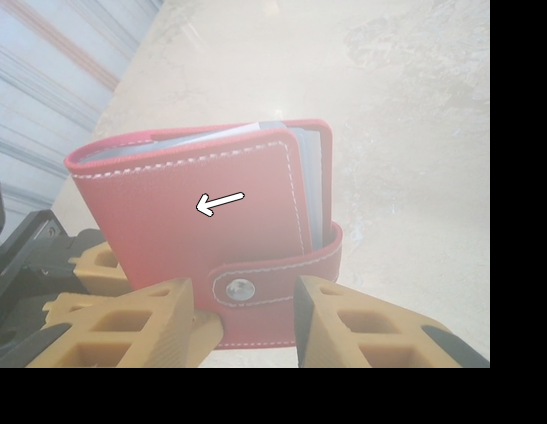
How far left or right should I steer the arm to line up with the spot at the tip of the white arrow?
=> Left by 13 mm.
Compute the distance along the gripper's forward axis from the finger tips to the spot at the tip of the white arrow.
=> 5 mm.
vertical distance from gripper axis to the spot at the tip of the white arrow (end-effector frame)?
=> Up by 27 mm.
